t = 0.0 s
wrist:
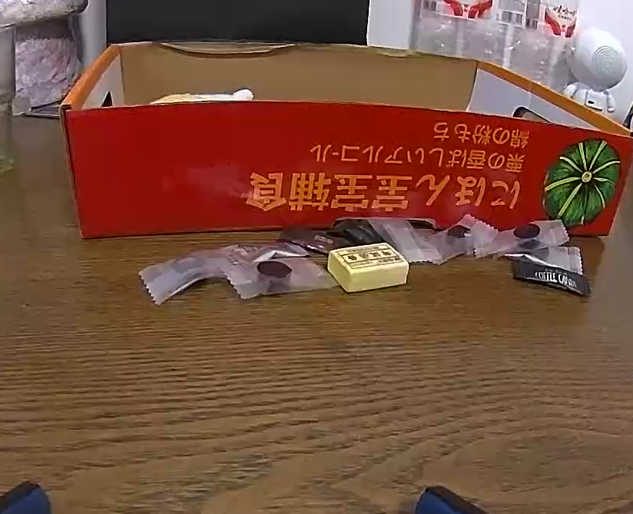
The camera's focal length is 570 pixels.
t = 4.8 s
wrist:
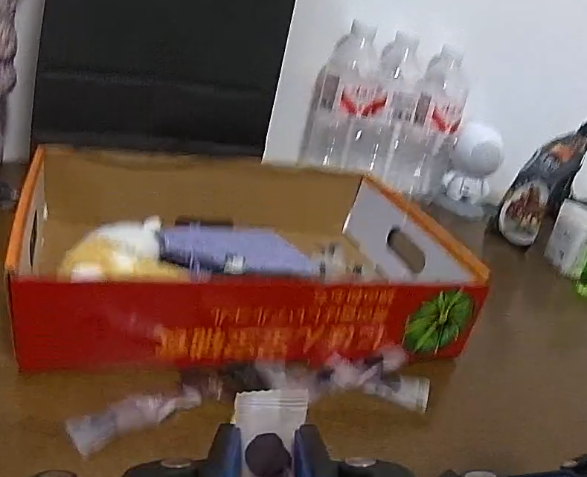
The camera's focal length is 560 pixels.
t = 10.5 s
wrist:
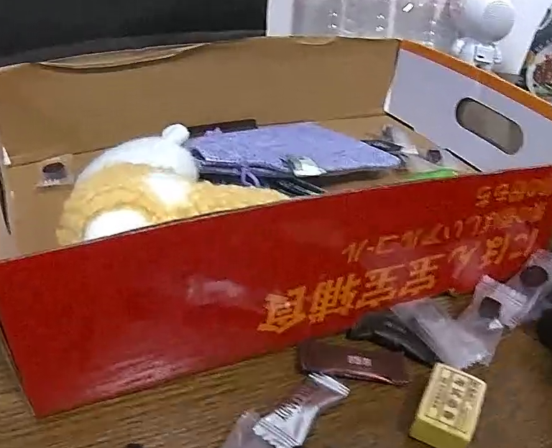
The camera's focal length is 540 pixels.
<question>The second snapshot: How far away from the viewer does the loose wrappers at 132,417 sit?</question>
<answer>29cm</answer>
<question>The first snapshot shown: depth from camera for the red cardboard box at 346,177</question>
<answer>29cm</answer>
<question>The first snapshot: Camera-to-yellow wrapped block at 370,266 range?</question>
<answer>25cm</answer>
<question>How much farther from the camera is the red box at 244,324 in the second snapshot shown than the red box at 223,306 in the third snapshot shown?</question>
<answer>16cm</answer>
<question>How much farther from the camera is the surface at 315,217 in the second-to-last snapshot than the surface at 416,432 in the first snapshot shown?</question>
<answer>40cm</answer>
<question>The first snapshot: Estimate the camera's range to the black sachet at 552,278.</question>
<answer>28cm</answer>
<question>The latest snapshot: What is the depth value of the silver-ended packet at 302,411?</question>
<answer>18cm</answer>
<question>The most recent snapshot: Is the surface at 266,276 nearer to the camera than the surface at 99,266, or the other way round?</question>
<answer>The surface at 99,266</answer>
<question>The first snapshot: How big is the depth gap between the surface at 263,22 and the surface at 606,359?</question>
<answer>30cm</answer>
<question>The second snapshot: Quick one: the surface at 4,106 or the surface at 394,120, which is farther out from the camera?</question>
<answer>The surface at 394,120</answer>
